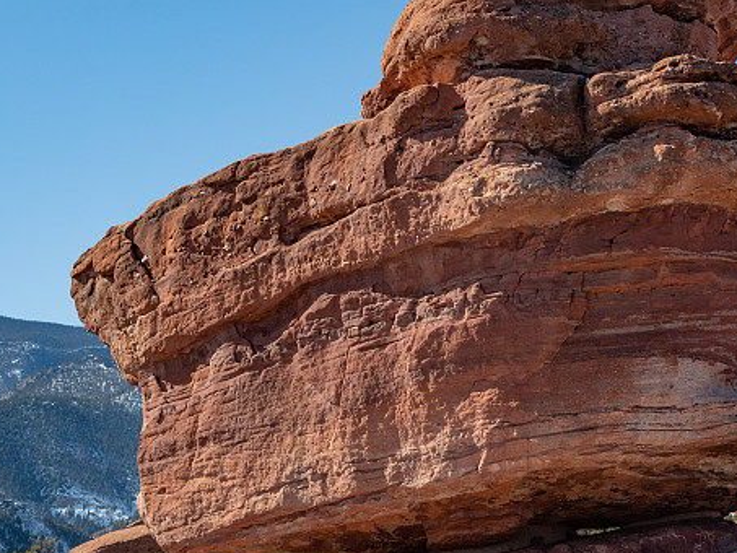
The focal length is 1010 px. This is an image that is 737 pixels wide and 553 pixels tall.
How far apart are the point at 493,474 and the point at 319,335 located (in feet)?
12.9

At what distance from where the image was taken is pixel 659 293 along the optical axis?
1509 centimetres

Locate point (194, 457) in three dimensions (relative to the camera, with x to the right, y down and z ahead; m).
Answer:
(-2.98, 3.13, 17.99)

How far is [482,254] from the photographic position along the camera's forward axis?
50.9 feet

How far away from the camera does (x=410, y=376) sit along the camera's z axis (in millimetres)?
15576

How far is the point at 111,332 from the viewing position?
2035cm

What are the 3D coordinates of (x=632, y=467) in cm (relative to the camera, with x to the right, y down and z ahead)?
(387, 281, 1467)

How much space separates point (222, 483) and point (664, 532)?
7320 millimetres

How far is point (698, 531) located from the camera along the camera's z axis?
15322 millimetres

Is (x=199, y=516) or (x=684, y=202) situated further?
(x=199, y=516)

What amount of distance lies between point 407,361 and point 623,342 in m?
3.32

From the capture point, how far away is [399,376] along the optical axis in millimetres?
15727

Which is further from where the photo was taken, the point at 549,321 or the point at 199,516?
the point at 199,516

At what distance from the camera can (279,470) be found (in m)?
16.8

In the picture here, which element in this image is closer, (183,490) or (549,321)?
(549,321)

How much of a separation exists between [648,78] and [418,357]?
218 inches

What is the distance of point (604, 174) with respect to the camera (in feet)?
48.2

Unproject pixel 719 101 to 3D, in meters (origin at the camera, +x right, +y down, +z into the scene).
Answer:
(5.29, -2.64, 14.79)

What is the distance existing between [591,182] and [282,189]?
568cm

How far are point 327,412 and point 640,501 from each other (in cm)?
521

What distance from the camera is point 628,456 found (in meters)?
14.4
